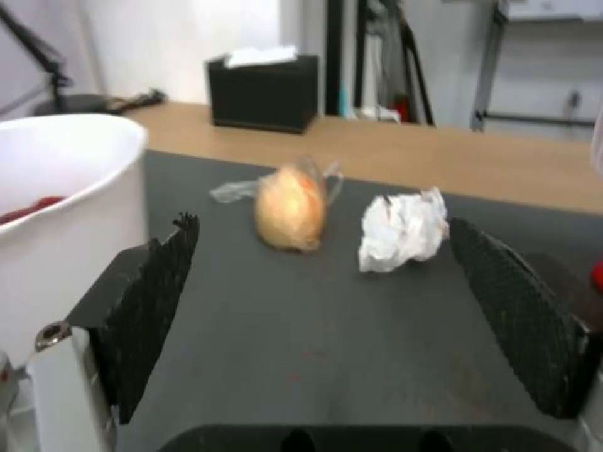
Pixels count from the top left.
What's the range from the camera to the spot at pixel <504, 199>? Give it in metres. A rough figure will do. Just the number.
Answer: 0.40
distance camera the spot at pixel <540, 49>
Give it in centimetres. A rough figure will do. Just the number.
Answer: 228
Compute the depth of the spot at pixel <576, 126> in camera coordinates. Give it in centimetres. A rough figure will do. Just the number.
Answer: 235
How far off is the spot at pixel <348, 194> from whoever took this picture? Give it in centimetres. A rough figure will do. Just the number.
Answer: 41
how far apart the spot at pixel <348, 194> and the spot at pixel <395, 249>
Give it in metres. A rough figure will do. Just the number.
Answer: 0.13
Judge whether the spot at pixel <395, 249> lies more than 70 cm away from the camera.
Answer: No.
